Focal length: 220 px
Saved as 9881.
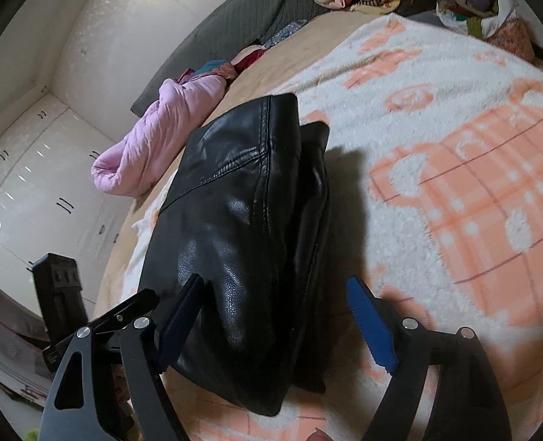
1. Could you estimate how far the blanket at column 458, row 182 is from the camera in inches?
4.6
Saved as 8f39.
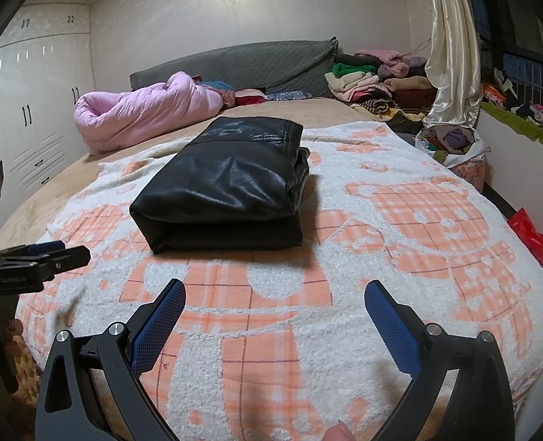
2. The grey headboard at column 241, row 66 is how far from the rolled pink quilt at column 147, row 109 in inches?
50.1
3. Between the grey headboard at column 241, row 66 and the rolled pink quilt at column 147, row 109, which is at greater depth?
grey headboard
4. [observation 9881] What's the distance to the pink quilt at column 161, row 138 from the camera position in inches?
37.5
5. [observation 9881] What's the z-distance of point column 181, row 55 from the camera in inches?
59.5
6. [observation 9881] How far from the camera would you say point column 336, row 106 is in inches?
11.1
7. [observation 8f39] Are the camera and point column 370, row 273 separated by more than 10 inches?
no
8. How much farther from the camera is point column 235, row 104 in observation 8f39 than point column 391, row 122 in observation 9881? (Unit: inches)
54.2
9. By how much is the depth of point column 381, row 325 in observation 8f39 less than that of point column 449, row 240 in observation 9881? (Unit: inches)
1.0
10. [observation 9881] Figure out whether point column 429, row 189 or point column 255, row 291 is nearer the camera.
point column 255, row 291
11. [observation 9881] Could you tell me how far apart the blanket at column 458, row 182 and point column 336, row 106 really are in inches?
8.5
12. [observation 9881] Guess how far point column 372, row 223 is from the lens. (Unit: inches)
6.3
